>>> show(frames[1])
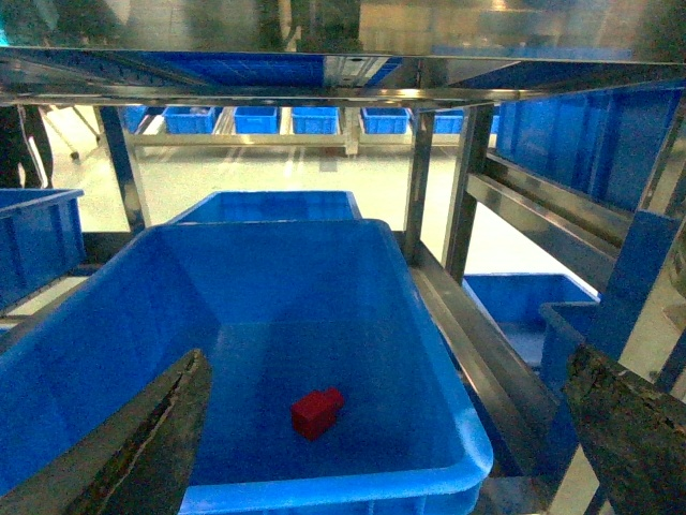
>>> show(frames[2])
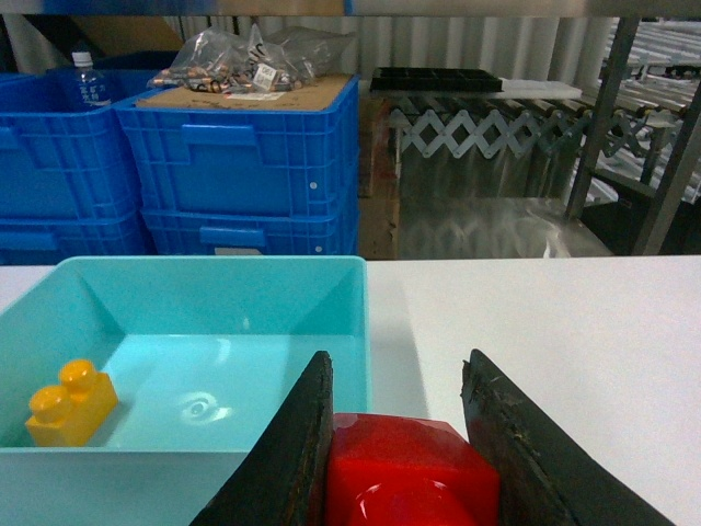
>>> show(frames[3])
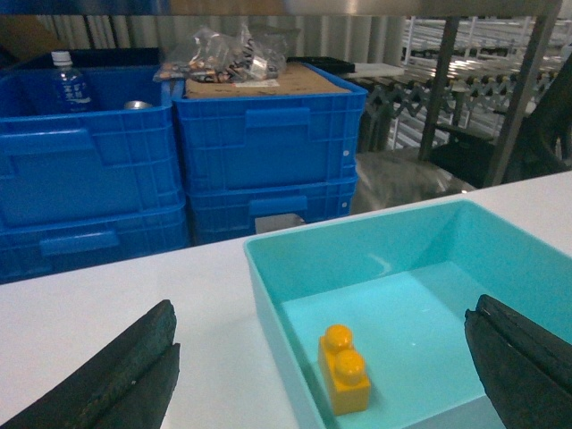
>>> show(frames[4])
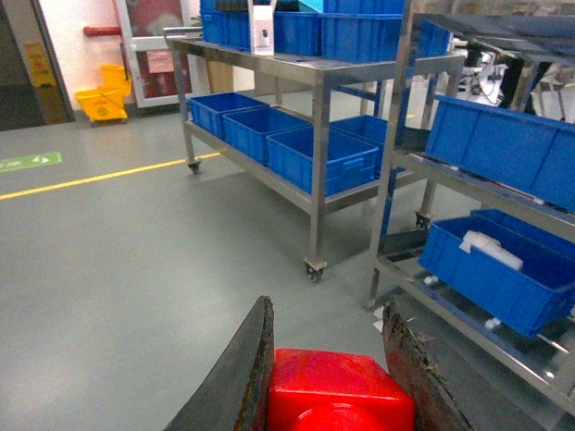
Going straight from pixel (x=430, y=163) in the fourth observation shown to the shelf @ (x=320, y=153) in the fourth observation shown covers 410 millimetres.
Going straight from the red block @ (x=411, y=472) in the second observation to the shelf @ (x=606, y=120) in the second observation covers 1438 millimetres.
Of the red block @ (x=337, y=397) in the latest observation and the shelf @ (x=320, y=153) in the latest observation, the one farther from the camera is the shelf.
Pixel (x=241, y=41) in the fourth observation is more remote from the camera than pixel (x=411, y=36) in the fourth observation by 879 millimetres.
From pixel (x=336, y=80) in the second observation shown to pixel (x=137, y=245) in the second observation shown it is 481 millimetres.
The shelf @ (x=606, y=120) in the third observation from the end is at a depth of 1241 millimetres.
